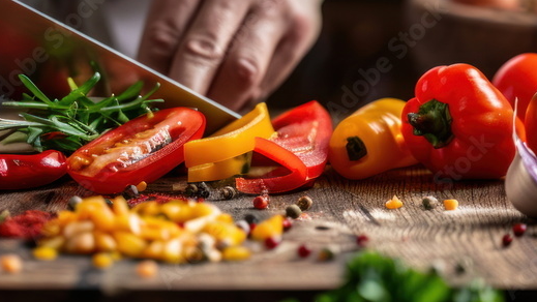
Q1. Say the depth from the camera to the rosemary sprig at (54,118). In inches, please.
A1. 32.9 inches

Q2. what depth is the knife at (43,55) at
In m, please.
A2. 0.856 meters

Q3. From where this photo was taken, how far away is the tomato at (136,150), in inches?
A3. 31.5 inches

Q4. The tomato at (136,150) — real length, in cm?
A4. 7.8 centimeters

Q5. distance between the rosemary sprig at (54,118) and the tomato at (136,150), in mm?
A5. 59 millimeters

